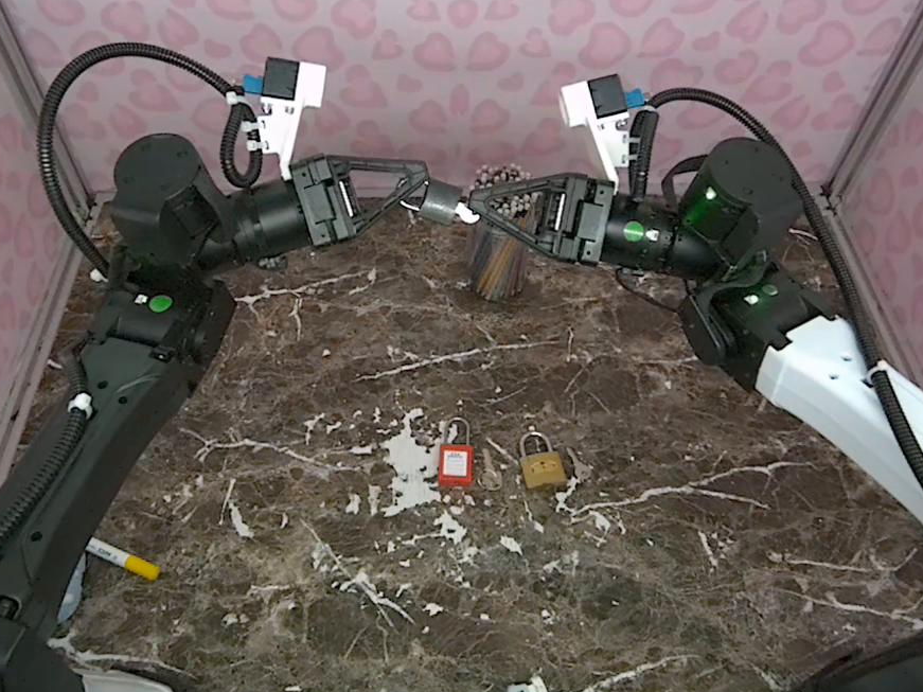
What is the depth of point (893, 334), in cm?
111.6
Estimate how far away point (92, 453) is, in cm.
47.5
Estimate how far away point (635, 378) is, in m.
1.017
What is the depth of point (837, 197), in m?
1.248
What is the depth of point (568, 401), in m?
0.998
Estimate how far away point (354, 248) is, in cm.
116.3
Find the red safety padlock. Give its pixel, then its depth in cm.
(458, 465), 92.6 cm
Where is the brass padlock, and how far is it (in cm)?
(543, 467), 92.9 cm
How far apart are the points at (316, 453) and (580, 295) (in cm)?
42.4
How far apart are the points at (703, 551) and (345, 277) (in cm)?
57.5
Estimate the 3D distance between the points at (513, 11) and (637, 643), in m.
0.760
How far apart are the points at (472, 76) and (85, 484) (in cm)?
79.6
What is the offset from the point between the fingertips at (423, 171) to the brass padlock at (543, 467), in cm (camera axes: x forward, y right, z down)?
30.4, 14.2, 31.3
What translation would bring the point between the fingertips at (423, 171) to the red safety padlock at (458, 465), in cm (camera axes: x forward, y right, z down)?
30.1, 4.2, 31.0
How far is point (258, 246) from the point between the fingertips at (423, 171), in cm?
14.1
